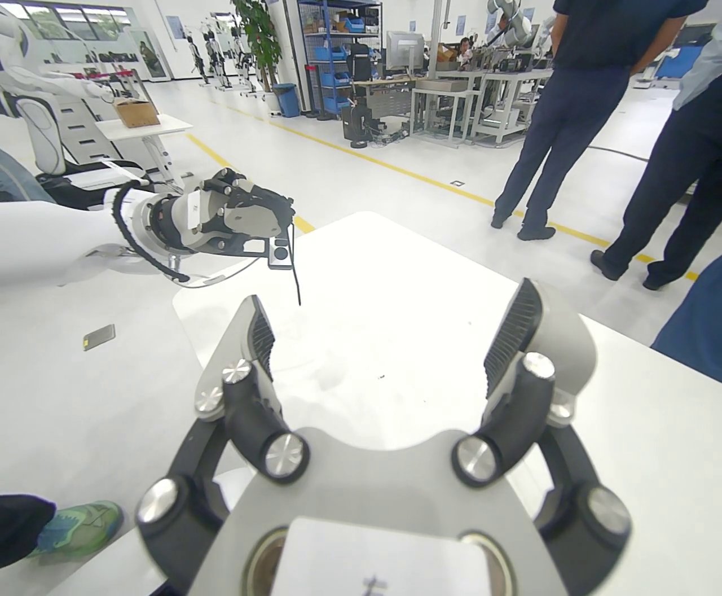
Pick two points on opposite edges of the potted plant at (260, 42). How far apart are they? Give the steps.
Actual size ≈ 46.6 cm
Opposite edges: (250, 46), (276, 36)
Apparent size = √((276 − 250)² + (46 − 36)²) = 28 px
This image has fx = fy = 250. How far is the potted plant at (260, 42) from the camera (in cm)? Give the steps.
Depth = focal length × actual size ÷ apparent size = 250 × 46.6 ÷ 28 = 416.1 cm
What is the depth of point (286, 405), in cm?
38.7
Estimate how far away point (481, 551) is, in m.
0.04
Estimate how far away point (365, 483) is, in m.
0.05
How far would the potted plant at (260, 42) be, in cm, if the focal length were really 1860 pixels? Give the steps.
Depth = focal length × actual size ÷ apparent size = 1860 × 46.6 ÷ 28 = 3095.6 cm
